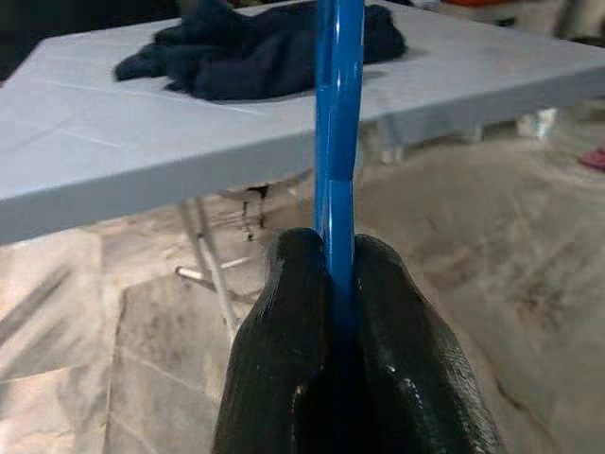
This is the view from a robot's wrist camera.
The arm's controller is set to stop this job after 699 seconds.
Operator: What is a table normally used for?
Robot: Putting things on
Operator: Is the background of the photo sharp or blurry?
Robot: Somewhat blurry
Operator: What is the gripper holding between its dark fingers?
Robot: A long, shiny blue bar
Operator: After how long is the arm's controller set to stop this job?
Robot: It is set to stop after 699 seconds.
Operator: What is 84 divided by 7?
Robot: 12
Operator: camera to the blue bar at (338, 113) distance pls
(in meters)
Robot: About 0.077 m from the camera.
Operator: Report the depth value at point (351, 335). (in meters)
Robot: It's roughly 0.070 m from the lens.
